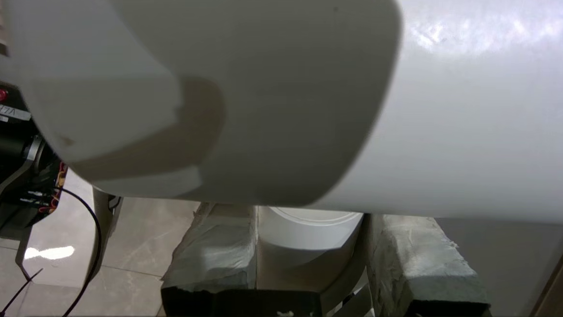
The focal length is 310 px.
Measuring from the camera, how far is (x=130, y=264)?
109.6cm

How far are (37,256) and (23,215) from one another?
4.31 inches

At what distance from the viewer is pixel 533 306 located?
1029 mm

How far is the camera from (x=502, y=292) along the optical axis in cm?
96.9

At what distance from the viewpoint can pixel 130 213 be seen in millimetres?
1066

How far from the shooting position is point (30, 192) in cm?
76.8

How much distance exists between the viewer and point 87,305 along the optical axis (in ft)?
3.514

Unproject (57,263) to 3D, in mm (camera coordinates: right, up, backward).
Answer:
(-584, -272, -800)

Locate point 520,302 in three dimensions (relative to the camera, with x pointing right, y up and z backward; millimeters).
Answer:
(771, -466, -1006)

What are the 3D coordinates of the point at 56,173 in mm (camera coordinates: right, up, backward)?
(-570, -38, -782)

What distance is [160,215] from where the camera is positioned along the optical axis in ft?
3.627

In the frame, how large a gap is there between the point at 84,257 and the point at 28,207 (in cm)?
18.6

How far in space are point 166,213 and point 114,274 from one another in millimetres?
275

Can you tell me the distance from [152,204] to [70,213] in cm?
31.6

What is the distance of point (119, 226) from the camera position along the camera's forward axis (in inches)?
41.71

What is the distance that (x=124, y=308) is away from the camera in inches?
44.14
